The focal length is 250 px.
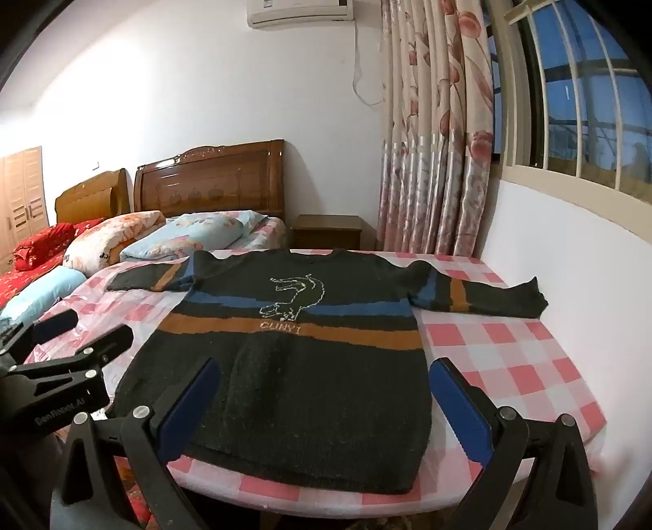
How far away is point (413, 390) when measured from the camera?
0.26 metres

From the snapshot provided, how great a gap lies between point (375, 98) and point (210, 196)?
1478 mm

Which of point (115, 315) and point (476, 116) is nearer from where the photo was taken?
point (115, 315)

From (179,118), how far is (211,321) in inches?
85.34

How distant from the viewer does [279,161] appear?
1672mm

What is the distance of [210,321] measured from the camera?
0.37m

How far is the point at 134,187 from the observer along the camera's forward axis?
1727mm

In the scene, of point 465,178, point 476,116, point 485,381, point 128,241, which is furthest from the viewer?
point 128,241

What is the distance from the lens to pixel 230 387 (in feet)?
0.86

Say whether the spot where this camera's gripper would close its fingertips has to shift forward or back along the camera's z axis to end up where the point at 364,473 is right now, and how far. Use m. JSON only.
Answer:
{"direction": "forward", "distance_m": 0.048}

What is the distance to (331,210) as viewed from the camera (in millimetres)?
1900

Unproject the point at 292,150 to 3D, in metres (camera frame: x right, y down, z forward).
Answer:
(-0.246, -1.000, 1.689)

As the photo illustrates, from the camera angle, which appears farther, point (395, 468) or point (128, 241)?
point (128, 241)

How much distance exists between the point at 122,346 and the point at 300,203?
6.209ft

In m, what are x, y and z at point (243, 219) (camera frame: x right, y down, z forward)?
(-0.519, -0.414, 1.512)

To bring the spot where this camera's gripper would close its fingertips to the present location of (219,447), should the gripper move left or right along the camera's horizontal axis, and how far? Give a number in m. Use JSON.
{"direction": "left", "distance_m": 0.105}

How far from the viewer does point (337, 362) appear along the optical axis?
307 millimetres

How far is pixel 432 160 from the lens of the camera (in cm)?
72.1

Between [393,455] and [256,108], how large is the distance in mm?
2102

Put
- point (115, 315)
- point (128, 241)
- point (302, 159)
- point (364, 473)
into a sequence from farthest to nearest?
point (302, 159)
point (128, 241)
point (115, 315)
point (364, 473)

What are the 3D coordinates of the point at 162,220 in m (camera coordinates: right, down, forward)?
(-1.083, -0.421, 1.385)

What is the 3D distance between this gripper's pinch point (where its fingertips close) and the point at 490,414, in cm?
8.7

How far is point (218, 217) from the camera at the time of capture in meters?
1.28

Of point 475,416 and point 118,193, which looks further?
point 118,193

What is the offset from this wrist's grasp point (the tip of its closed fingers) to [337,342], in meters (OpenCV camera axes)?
(0.016, 0.043, 0.210)

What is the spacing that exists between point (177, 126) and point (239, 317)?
217.5cm

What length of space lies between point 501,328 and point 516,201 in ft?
1.05
